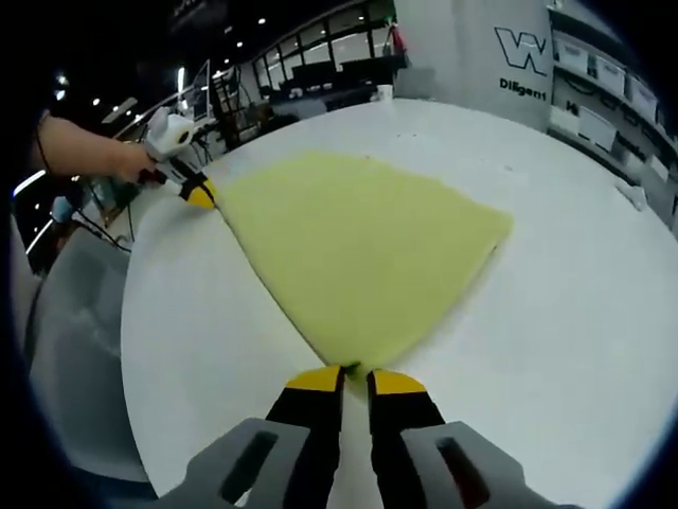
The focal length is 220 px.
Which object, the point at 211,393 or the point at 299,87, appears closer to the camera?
the point at 211,393

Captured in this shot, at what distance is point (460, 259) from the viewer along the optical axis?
16.7 centimetres

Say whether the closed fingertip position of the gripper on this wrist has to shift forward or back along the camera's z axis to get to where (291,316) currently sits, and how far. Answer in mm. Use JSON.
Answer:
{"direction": "forward", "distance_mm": 33}

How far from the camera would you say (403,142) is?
1.239ft

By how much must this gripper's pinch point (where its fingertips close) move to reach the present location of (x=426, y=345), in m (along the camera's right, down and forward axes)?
(0.037, -0.004, 0.006)

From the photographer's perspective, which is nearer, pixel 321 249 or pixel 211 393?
pixel 211 393

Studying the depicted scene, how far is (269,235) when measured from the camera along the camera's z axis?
0.230 m

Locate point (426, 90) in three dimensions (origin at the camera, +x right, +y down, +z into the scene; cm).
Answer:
(75.0, -176.3, 166.7)

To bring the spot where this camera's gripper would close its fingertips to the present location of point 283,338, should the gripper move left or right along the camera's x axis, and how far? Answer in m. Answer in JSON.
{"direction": "left", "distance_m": 0.061}

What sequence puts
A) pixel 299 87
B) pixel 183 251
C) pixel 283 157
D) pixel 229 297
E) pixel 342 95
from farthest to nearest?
pixel 299 87 → pixel 342 95 → pixel 283 157 → pixel 183 251 → pixel 229 297

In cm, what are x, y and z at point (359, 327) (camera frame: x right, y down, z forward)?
(0.5, 4.0, 14.2)

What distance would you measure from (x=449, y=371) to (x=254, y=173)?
0.434 meters

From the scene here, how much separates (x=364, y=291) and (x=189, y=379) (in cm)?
16.5

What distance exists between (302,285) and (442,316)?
0.359 ft

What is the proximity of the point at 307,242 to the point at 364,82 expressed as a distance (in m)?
2.903

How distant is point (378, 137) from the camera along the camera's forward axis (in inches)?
16.35

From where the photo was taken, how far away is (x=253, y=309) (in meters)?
0.171

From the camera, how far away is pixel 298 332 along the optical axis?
152 mm

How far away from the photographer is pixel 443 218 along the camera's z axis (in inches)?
8.01

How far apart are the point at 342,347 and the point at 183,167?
1.225 feet

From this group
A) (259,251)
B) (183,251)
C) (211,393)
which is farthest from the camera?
(183,251)

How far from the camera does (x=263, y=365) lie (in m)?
0.138

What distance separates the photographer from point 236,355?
14.4cm

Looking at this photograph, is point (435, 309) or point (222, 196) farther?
point (222, 196)

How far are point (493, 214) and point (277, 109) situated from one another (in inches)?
120.83

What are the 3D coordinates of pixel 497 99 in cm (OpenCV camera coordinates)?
(151.9, -173.8, 148.0)

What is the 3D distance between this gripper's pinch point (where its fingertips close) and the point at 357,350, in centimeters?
0.9
